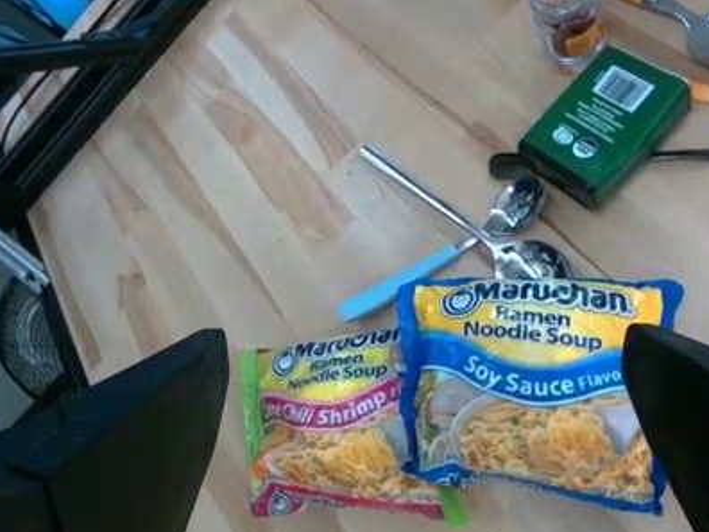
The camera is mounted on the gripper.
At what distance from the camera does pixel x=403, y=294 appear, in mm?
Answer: roughly 338 mm
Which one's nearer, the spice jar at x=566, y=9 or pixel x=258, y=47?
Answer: the spice jar at x=566, y=9
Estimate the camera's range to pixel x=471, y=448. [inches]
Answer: roughly 11.5 in
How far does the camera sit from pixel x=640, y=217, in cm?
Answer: roughly 32.8 cm
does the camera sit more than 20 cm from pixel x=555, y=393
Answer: yes
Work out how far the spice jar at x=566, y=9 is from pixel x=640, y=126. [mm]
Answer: roughly 83 mm
